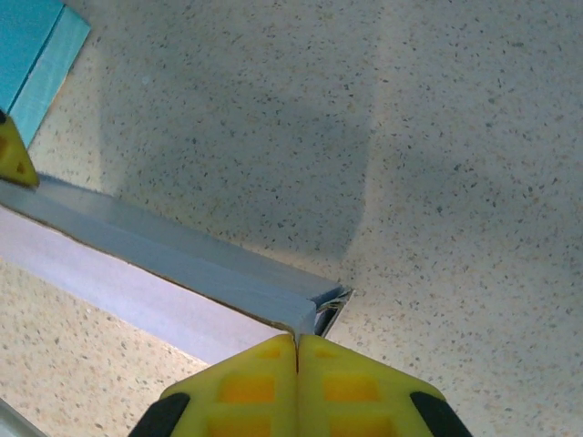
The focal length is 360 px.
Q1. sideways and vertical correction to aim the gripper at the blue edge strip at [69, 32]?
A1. 7.4 in to the left, then 3.3 in up

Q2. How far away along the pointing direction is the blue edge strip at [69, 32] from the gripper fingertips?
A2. 10.4 in

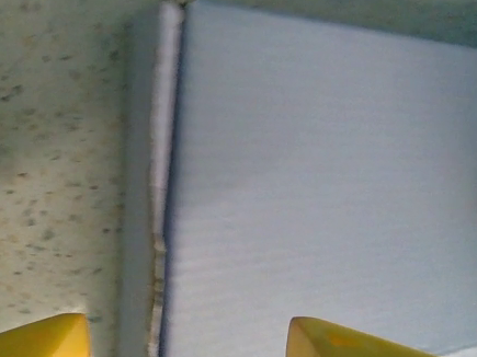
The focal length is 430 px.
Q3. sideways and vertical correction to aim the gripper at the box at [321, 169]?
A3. 1.7 in to the right, then 0.5 in up

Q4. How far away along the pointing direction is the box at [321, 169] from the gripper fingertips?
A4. 2.4 in

